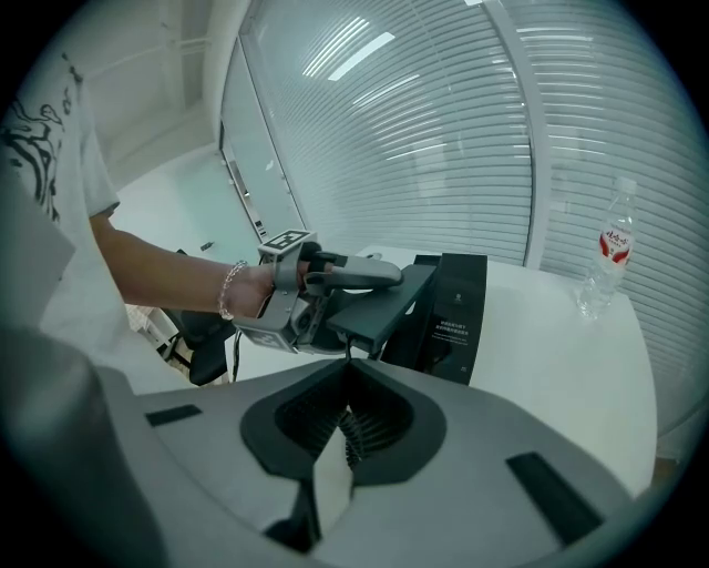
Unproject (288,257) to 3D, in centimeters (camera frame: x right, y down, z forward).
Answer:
(-7.5, -2.5, 17.9)

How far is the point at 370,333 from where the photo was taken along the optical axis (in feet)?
0.409

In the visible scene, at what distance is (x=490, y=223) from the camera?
34.6cm

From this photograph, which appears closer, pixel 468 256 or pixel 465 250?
pixel 468 256

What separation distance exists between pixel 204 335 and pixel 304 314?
4.781 ft

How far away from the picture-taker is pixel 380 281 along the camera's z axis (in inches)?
6.79

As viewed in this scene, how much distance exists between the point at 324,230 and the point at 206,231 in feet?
7.989

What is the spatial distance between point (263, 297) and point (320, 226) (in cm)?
80.4

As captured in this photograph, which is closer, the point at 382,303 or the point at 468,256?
the point at 382,303

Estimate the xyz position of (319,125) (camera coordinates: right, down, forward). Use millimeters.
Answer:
(-140, -603, 511)

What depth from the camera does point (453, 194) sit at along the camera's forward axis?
37.6 centimetres

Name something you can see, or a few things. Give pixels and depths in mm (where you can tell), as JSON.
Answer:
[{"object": "handset", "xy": [382, 306], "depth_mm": 155}, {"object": "coiled cord", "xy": [355, 434]}, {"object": "bottle", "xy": [605, 262]}]

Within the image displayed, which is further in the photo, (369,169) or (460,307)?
(369,169)

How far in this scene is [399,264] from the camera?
1.549 feet

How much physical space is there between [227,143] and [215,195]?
80.2 cm

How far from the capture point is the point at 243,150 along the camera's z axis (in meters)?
1.091

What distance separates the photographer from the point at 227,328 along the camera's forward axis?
1.087 meters

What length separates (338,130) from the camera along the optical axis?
18.85 inches
